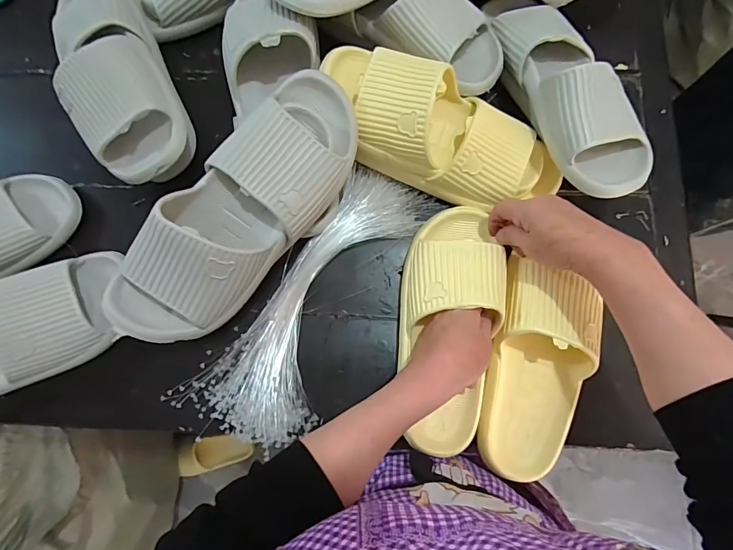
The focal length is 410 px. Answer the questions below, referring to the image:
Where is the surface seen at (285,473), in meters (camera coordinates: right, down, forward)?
(-0.068, 0.167, 0.347)

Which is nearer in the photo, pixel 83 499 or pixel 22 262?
pixel 22 262

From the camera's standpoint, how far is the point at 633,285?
1.090ft

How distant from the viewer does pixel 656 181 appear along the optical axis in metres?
0.51

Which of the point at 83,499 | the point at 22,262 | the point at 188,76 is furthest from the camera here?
the point at 83,499

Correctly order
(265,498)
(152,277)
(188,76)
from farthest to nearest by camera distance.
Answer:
(188,76) → (152,277) → (265,498)

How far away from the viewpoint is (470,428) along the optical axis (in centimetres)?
42.4

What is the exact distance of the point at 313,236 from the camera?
18.63 inches

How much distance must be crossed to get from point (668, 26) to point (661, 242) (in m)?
1.47

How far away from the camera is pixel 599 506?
1250 millimetres

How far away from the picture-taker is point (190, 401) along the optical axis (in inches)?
17.50

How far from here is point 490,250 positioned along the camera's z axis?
1.423 ft

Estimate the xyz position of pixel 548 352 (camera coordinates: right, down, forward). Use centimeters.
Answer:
(19.7, 8.4, 44.8)

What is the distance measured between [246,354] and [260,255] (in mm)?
114

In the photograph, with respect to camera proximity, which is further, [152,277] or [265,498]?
[152,277]

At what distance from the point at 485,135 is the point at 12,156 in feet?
1.96

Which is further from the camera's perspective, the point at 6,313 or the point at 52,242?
the point at 52,242

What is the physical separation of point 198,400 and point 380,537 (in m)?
0.29

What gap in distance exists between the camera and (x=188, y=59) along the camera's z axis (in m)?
0.54

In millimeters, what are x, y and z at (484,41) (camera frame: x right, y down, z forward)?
(139, -275, 487)

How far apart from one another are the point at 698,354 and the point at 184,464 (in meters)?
1.23

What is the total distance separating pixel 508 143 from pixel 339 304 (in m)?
0.26

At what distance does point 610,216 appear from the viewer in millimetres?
494
